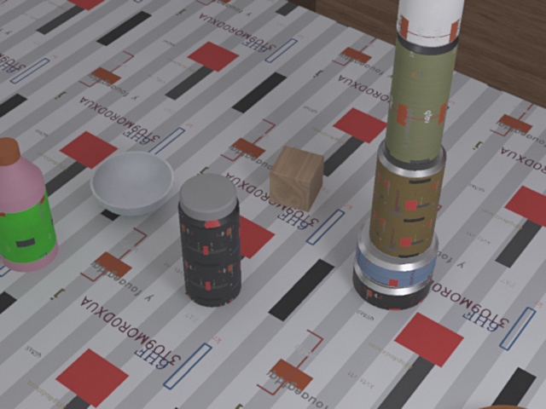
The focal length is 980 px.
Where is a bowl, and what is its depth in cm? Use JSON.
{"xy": [132, 182], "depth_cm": 118.0}
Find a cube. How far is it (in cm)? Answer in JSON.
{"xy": [296, 178], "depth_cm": 112.1}
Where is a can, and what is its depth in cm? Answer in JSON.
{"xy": [405, 204], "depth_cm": 94.7}
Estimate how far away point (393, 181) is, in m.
0.932
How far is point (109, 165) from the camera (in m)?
1.170
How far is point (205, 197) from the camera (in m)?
0.957
